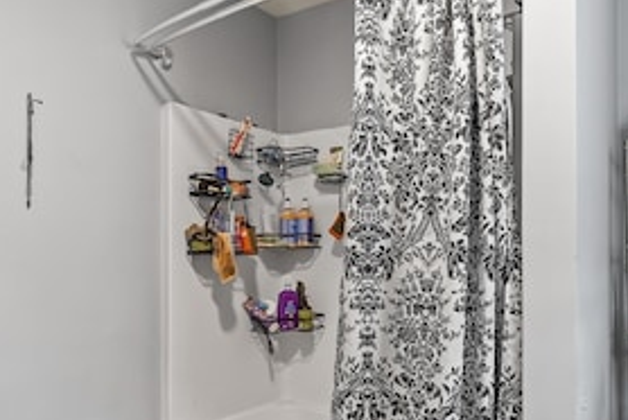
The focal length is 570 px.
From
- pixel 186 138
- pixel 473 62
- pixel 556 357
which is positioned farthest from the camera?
pixel 186 138

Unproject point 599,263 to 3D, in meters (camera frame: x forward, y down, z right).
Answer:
(1.65, 0.16, 0.86)

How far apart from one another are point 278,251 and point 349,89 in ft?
2.97

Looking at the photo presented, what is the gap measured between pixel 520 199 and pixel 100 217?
157 cm

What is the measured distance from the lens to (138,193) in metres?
2.38

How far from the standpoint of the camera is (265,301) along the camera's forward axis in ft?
9.62

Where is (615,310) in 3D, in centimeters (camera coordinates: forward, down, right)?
(204, 38, 113)

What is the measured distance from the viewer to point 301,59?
10.2ft

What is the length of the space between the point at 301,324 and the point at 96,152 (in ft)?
3.98

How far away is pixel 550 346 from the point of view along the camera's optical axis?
1.32 m

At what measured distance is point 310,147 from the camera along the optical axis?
2.94 m

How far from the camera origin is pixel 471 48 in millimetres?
1558

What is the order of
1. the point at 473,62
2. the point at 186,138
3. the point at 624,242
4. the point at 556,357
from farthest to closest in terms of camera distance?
the point at 186,138
the point at 624,242
the point at 473,62
the point at 556,357

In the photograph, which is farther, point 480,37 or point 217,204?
point 217,204

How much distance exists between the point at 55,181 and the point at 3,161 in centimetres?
18

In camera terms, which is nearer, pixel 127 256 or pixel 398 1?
pixel 398 1

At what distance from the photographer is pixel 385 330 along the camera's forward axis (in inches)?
62.6

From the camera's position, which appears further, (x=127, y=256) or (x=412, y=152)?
(x=127, y=256)

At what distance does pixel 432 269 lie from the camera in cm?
151

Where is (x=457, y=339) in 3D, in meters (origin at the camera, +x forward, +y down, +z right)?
(1.43, 0.34, 0.37)

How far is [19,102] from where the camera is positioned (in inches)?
79.6

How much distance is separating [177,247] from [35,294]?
607mm

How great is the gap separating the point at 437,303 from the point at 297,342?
1.53m
